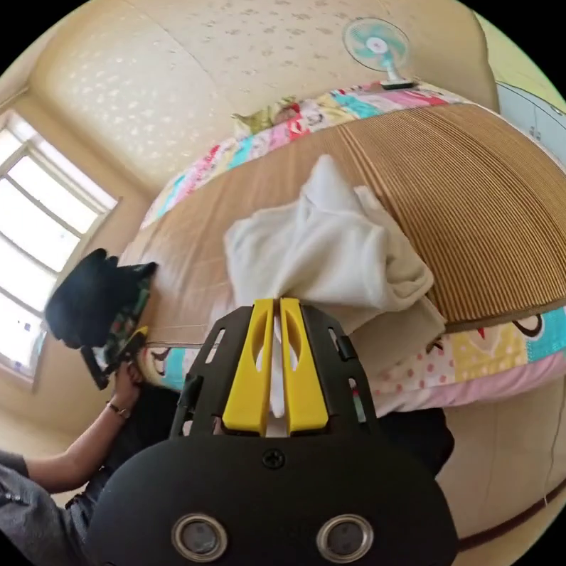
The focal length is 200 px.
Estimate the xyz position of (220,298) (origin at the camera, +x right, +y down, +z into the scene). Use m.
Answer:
(-0.148, 0.035, 0.455)

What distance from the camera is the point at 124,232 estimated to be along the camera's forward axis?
1.597 metres

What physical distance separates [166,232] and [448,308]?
3.694ft

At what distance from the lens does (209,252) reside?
58.7 cm

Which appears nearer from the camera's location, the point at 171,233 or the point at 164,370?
the point at 164,370

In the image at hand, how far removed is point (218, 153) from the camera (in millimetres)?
1335

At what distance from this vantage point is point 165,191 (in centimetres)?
156.1

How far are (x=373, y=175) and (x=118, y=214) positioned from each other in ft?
7.315

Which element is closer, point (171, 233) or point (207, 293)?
point (207, 293)

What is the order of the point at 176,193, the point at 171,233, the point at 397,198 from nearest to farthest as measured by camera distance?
the point at 397,198
the point at 171,233
the point at 176,193

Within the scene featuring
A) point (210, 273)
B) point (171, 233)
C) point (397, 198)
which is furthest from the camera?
point (171, 233)

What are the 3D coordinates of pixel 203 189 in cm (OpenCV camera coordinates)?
(-42.8, -51.9, 98.4)

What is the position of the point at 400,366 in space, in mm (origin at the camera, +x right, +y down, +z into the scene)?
(158, 106, 224)

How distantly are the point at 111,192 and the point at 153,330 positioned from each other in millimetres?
2009

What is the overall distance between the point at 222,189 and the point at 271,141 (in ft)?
1.436

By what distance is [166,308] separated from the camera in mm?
552

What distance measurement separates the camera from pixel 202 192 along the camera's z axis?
3.172 feet

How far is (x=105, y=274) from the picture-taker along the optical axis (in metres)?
0.567

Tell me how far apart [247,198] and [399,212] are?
0.490 metres

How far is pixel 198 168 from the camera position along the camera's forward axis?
1.368 meters

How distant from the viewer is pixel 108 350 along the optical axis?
51.3cm

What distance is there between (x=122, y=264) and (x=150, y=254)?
1.644 feet

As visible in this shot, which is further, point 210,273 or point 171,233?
point 171,233
